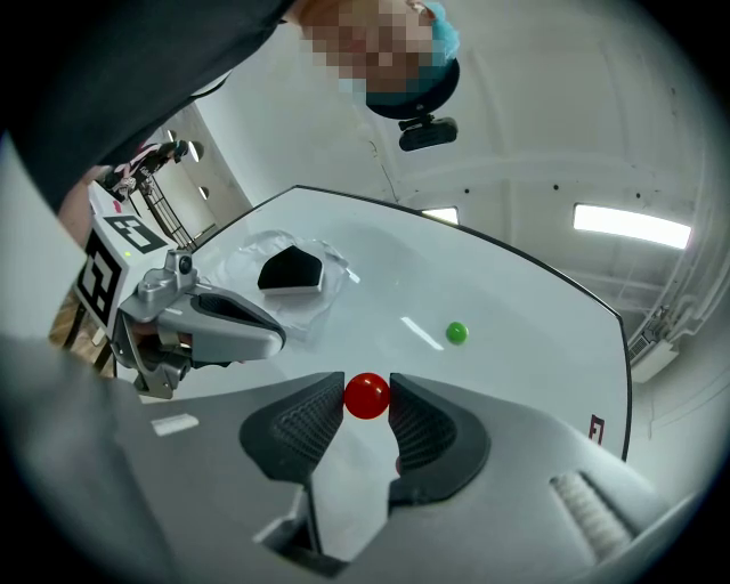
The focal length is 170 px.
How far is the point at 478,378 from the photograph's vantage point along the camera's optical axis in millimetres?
186

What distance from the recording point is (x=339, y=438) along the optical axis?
0.508 feet

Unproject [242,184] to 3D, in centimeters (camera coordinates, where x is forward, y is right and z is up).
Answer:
(188.5, -177.3, 147.7)

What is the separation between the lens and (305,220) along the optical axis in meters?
0.44

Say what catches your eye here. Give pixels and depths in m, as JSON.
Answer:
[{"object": "red magnet", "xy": [366, 395], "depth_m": 0.104}]

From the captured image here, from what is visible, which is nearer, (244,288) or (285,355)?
(285,355)

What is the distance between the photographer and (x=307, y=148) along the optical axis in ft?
5.59

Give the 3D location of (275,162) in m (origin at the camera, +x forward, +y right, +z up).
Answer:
(1.832, -1.238, 1.691)

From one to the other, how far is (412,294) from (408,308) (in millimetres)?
27

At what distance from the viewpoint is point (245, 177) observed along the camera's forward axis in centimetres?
188.6

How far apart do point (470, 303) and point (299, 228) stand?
42.1cm

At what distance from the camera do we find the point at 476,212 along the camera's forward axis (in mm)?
1923

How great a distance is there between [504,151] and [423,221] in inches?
80.40

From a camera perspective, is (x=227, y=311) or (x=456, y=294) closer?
(x=227, y=311)

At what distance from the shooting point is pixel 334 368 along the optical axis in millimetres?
208

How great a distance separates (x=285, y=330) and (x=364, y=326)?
0.12 meters

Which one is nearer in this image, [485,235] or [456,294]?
[456,294]

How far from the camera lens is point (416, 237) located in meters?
0.36
